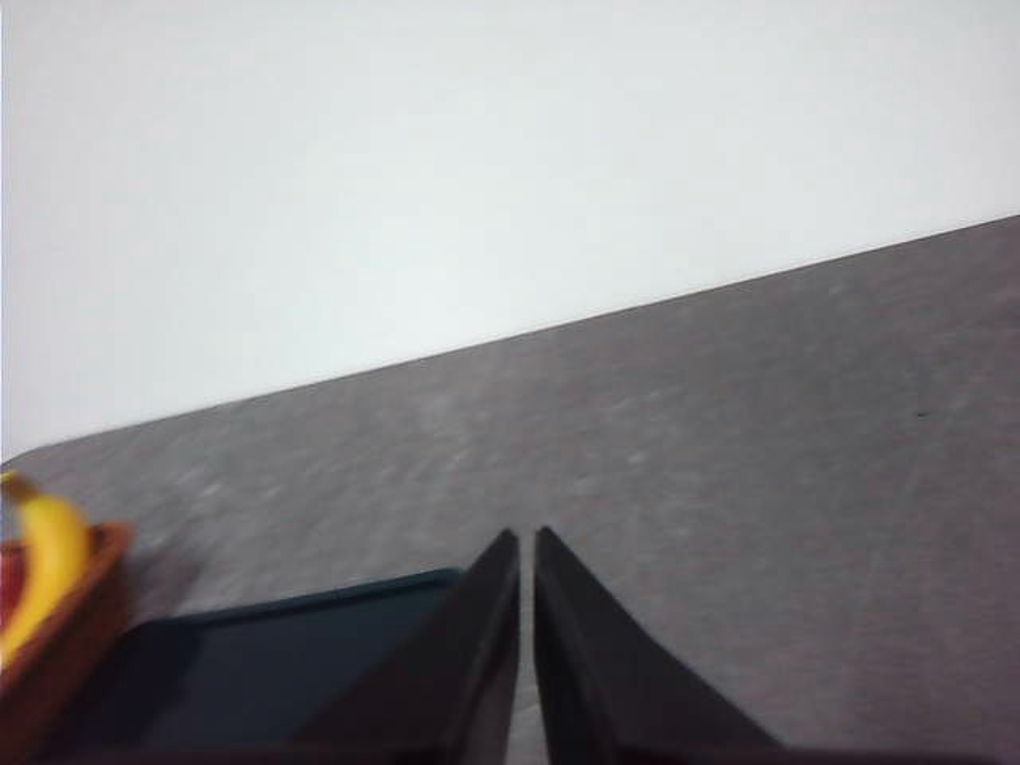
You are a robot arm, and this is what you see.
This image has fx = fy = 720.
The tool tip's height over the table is 22 cm.
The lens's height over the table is 30 cm.
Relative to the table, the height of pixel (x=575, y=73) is 23 cm.
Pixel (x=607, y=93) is 21 cm above the table.
